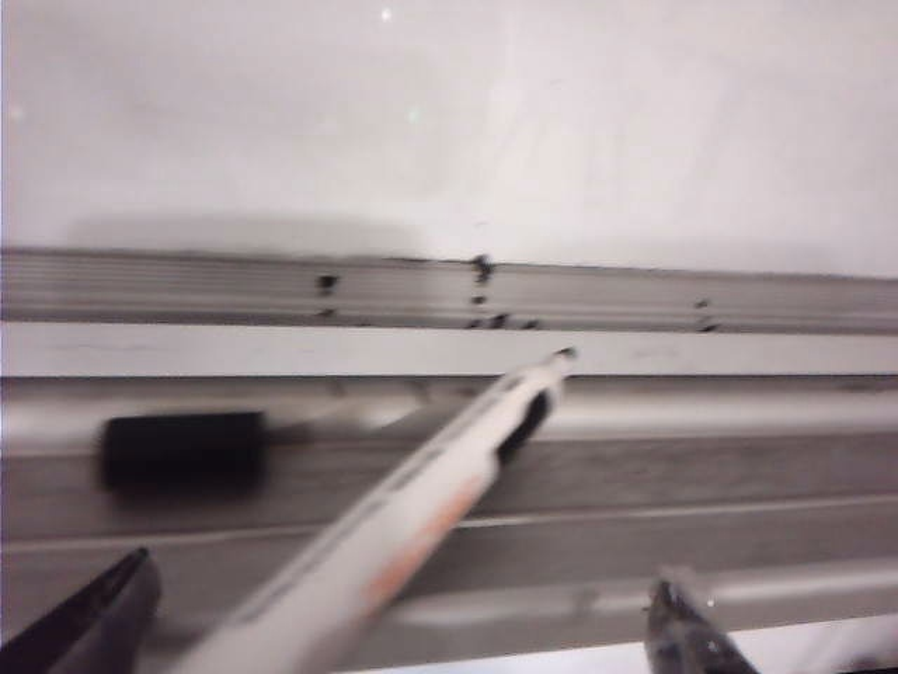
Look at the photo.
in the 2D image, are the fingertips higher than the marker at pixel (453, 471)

No.

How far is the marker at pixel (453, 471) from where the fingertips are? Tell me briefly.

The Euclidean distance from the gripper fingertips to the marker at pixel (453, 471) is 27 mm.

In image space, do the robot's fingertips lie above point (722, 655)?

Yes.

